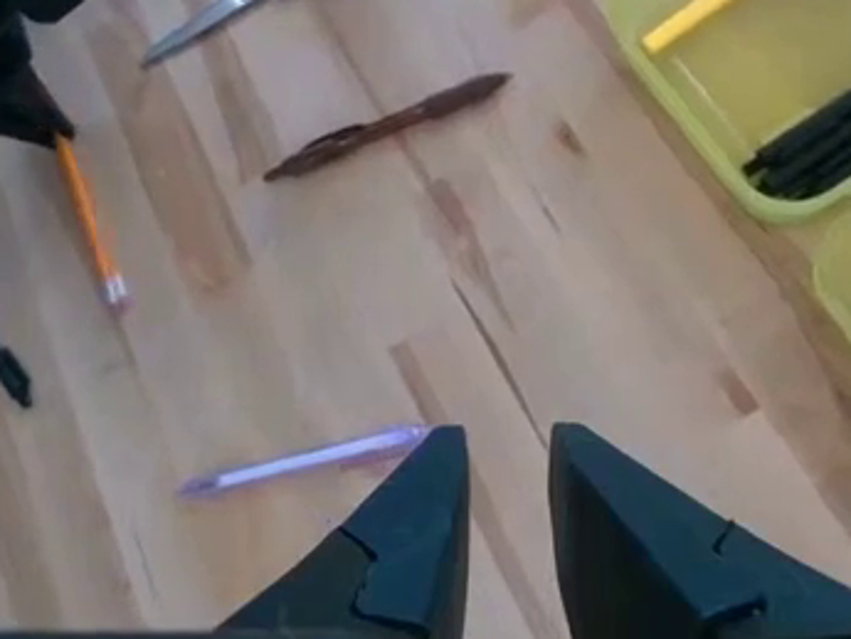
how far sideways is the orange pencil from the tool tip 0.200 metres to the left.
How far forward must the end effector still travel before its fingertips draw even with the orange pencil? About 0.340 metres.
